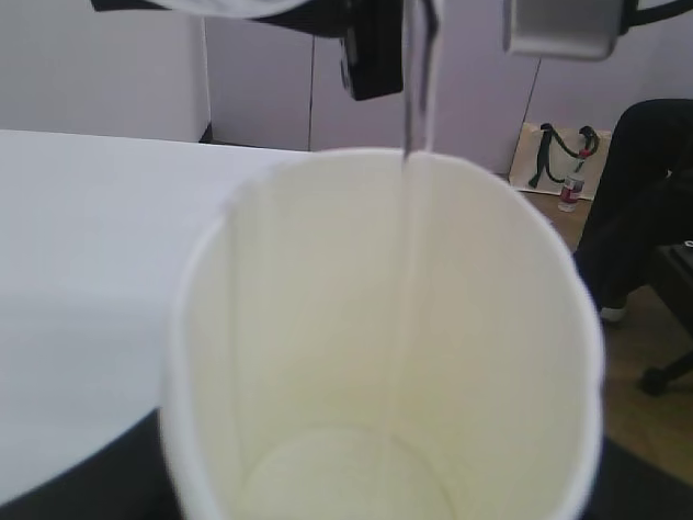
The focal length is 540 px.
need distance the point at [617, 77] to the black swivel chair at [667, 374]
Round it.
roughly 4 feet
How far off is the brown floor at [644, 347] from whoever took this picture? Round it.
Around 5 feet.
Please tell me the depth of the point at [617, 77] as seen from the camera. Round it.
The depth is 7 feet.
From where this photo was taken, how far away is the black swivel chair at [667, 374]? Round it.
About 4 feet from the camera.
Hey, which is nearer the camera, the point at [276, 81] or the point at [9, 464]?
The point at [9, 464] is closer to the camera.
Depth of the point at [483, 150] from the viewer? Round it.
7 feet, roughly.
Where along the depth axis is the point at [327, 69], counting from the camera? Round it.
The camera is 6 feet from the point at [327, 69].
